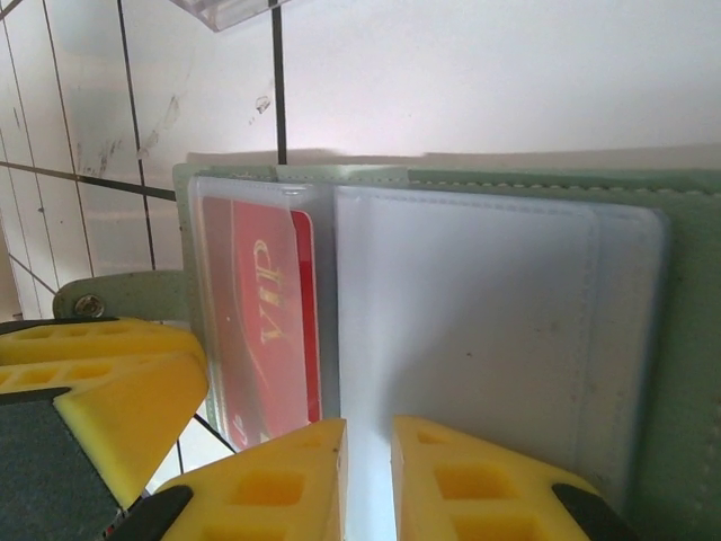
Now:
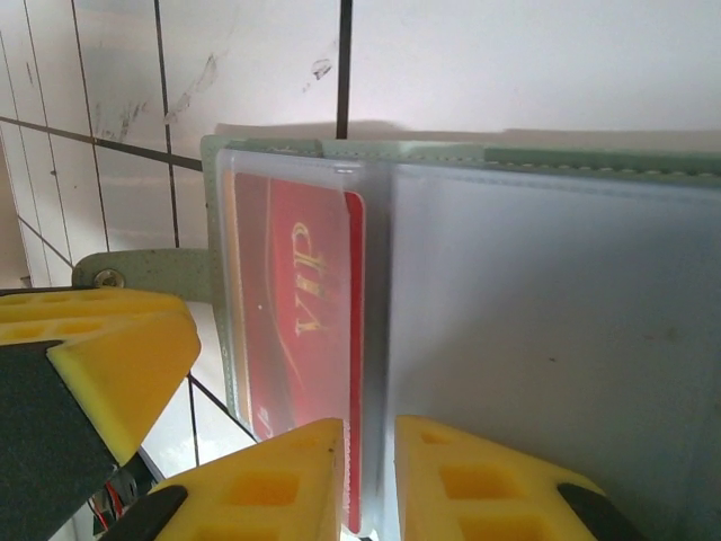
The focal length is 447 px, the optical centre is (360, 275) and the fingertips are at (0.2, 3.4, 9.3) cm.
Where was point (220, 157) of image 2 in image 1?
[191, 183]
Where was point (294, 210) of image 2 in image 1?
[254, 229]
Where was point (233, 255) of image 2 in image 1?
[204, 273]
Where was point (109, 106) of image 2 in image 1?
[89, 145]
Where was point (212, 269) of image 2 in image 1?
[188, 288]
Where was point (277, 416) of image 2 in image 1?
[250, 422]
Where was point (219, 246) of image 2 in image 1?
[193, 265]
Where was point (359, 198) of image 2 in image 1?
[307, 217]
